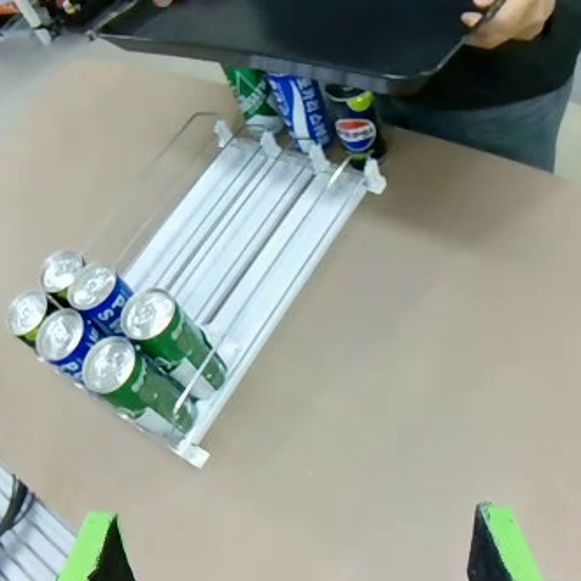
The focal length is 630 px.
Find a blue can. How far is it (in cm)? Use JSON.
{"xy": [63, 340], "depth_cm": 54.0}
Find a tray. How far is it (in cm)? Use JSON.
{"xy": [359, 13], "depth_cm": 54.0}
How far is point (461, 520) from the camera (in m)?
0.52
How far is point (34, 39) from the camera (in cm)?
296.3
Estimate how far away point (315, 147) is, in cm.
73.2
